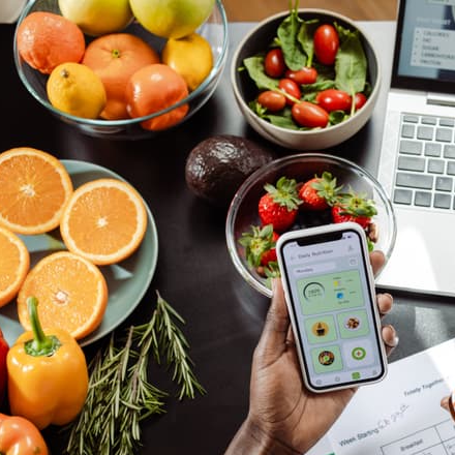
The real width of the glass bowl of strawberries near [301, 209] is roughly 14.9cm.
The estimated depth of the glass bowl of strawberries near [301, 209] from the camera is 107.3cm.
The green plate near [50, 242] and the glass bowl of strawberries near [301, 209] are 24.4cm apart.
